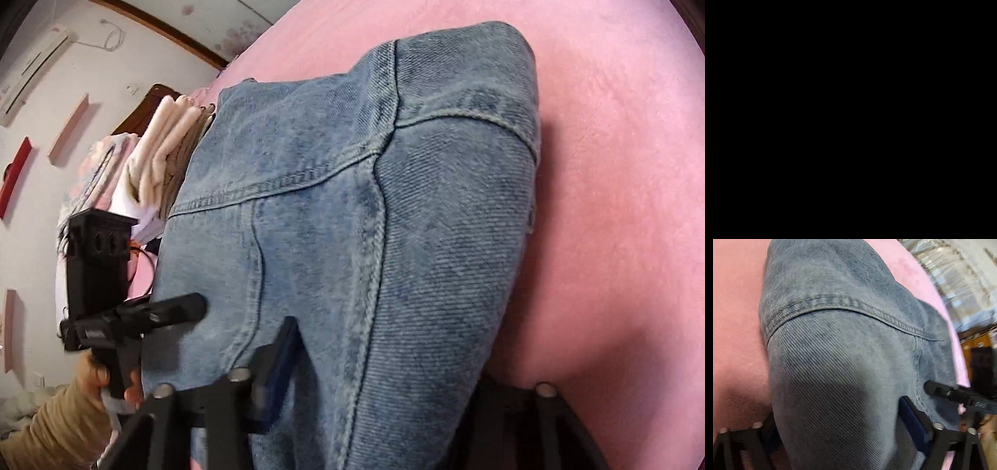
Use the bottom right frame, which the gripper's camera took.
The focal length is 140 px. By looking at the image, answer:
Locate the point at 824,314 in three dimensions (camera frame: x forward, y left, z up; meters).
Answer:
(0.070, 0.016, 0.022)

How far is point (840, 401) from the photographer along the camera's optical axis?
6.2cm

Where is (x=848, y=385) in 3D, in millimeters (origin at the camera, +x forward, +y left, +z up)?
(65, 3, -15)

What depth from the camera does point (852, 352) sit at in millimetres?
70

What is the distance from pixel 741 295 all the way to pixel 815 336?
0.10m

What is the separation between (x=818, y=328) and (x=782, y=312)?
0.083 ft

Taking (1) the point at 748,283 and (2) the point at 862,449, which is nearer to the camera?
(2) the point at 862,449

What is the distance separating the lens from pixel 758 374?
3.31 inches

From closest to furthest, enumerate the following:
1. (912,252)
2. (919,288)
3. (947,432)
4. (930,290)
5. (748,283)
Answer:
(947,432), (748,283), (919,288), (930,290), (912,252)

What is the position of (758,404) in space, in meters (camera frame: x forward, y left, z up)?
(0.076, 0.071, -0.037)

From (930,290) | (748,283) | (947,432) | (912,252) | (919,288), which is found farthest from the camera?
(912,252)

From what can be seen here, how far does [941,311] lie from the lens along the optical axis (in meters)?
0.39

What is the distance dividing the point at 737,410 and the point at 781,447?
0.04 m

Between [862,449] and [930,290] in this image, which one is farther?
[930,290]

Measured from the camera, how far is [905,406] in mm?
90

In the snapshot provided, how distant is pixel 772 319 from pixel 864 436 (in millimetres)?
86

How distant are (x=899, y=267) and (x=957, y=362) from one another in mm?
335

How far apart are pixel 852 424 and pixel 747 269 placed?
0.18 m

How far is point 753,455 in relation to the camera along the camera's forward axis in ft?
0.12

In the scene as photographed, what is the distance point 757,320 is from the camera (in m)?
0.10

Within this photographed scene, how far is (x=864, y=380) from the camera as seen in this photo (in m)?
0.07

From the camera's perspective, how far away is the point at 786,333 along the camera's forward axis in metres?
0.07

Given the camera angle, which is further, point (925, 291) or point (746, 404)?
point (925, 291)
